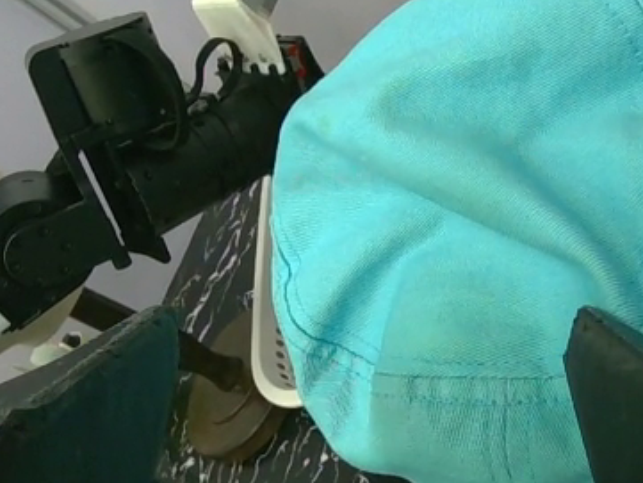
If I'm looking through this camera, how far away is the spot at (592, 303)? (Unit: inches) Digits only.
5.7
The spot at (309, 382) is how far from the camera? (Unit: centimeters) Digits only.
21.6
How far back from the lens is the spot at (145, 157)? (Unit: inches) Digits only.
14.1
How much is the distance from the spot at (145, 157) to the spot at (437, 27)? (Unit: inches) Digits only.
8.4
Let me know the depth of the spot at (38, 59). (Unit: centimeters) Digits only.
34.0
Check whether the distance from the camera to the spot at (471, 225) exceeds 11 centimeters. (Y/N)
Y
